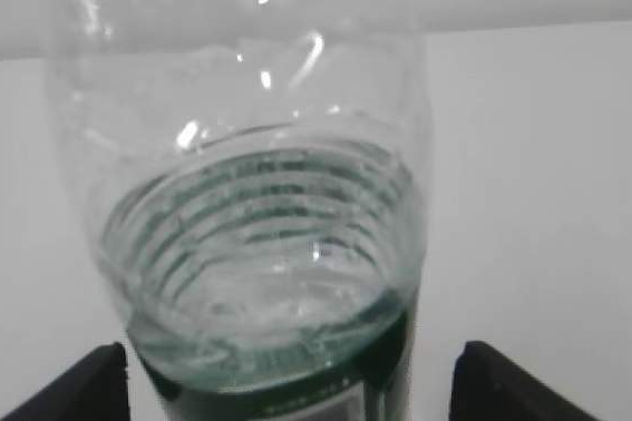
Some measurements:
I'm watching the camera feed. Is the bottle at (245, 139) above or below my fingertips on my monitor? above
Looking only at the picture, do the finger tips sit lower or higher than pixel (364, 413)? higher
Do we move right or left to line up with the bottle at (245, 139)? left
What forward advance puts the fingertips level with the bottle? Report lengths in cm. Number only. 18.7
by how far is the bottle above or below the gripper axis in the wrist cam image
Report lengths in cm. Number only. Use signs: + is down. -0.5
